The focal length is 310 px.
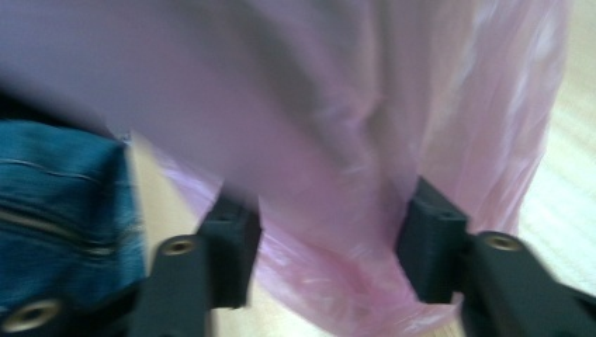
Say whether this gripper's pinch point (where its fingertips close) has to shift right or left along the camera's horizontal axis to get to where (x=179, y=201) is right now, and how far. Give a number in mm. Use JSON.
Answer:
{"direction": "left", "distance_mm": 90}

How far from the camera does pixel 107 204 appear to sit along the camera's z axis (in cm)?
24.3

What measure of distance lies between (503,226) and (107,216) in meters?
0.261

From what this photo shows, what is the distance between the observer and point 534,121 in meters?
0.151

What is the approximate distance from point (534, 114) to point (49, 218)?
11.32 inches

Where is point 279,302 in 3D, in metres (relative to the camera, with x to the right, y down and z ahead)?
(-0.009, 0.068, 0.154)

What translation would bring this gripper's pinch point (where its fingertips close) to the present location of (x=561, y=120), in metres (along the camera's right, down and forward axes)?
(0.126, -0.031, 0.042)

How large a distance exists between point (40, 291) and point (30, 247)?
0.026 m

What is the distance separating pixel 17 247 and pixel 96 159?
103mm

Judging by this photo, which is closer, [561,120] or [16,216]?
[561,120]

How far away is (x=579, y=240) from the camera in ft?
0.428

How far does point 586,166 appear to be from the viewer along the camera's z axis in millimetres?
142

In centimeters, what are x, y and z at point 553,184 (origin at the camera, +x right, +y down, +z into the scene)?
(12.1, 0.8, 14.3)

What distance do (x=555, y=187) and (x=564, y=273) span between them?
3.9cm

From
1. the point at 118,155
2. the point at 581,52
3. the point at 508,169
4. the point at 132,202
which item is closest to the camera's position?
the point at 508,169

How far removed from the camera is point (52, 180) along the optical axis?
0.690ft

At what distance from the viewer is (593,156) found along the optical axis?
5.65 inches

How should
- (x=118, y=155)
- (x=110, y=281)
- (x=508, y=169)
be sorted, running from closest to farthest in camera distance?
(x=508, y=169)
(x=110, y=281)
(x=118, y=155)

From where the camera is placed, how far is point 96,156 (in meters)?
0.264

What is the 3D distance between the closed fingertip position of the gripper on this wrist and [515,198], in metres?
0.091

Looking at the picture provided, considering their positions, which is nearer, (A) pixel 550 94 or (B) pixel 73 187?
(A) pixel 550 94

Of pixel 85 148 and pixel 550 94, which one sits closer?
pixel 550 94

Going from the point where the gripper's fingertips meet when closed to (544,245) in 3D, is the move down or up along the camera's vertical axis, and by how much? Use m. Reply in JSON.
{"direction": "down", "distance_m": 0.027}

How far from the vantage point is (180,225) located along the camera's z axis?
0.200 metres

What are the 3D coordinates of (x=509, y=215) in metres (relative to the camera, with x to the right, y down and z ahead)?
(0.093, 0.021, 0.133)

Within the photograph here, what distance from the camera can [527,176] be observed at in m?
0.139

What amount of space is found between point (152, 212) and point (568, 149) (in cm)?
24.6
